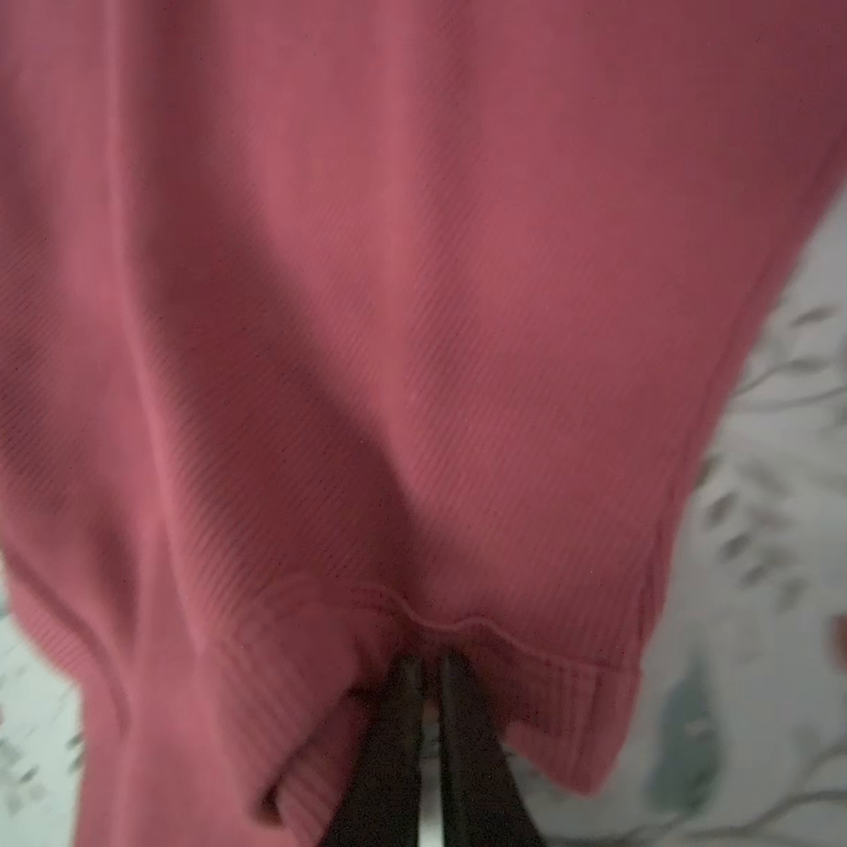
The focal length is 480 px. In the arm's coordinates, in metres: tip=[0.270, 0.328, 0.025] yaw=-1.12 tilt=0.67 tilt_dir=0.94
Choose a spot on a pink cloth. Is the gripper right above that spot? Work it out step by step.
Pink cloth: pixel (306, 295)
Going straight down, the gripper lands at: (436, 671)
Offset right in the picture ≈ -0.027 m
Offset up in the picture ≈ 0.077 m
Picture right, in the arm's axes = (cos(yaw), sin(yaw)) = (cos(-1.12), sin(-1.12)) = (0.436, -0.900)
Picture up, in the arm's axes = (-sin(yaw), cos(yaw)) = (0.900, 0.436)
Move = offset right × picture right + offset up × picture up = -0.027 × (0.436, -0.900) + 0.077 × (0.900, 0.436) = (0.058, 0.058) m
New position = tip + move = (0.270, 0.328) + (0.058, 0.058) = (0.328, 0.386) m
Length of the move = √(0.058² + 0.058²) = 0.082 m
Lined up (within 0.02 m)? 0.082 ≥ 0.02, so no
